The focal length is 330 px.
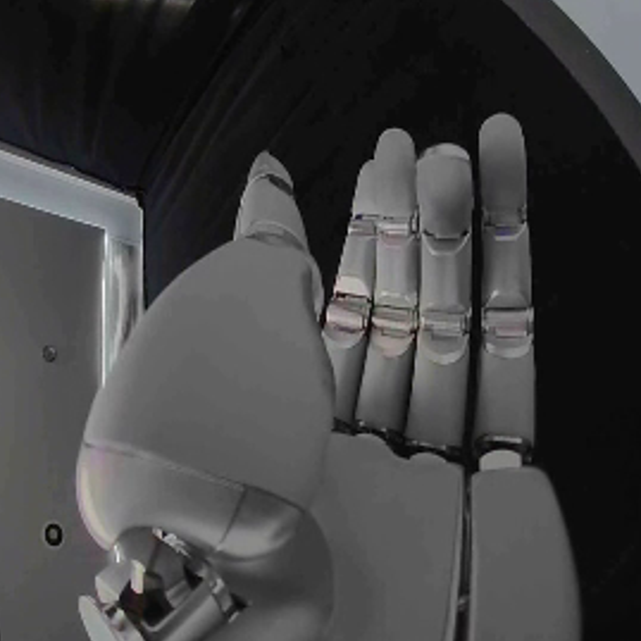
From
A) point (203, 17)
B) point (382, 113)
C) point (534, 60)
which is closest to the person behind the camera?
point (534, 60)

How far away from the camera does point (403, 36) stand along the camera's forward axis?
50.5 centimetres

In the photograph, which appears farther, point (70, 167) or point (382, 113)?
point (70, 167)

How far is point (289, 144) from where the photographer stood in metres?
0.73

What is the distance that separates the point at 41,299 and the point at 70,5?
97.5 cm

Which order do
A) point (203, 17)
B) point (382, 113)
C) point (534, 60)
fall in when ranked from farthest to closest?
point (203, 17), point (382, 113), point (534, 60)

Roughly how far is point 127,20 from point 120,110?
38.9 cm

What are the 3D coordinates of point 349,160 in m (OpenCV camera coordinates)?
(0.060, -0.253, 0.604)

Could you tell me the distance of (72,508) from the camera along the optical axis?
984mm

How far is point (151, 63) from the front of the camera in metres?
0.95

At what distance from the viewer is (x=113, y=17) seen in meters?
0.74

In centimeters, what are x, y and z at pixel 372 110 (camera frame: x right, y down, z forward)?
(10.5, -31.3, 54.7)

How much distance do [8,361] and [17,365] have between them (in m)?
0.04

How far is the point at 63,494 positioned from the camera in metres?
0.97

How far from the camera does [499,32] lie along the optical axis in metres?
0.29

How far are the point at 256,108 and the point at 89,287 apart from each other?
105.5 cm

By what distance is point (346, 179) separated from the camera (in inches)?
24.11

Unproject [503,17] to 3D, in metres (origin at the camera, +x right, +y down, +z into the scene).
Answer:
(0.232, -0.275, 0.279)

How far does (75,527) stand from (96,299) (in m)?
0.82

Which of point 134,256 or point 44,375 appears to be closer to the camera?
point 44,375

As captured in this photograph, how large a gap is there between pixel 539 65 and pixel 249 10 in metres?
1.04

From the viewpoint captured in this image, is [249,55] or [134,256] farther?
[134,256]

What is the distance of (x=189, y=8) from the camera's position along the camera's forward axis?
814 millimetres
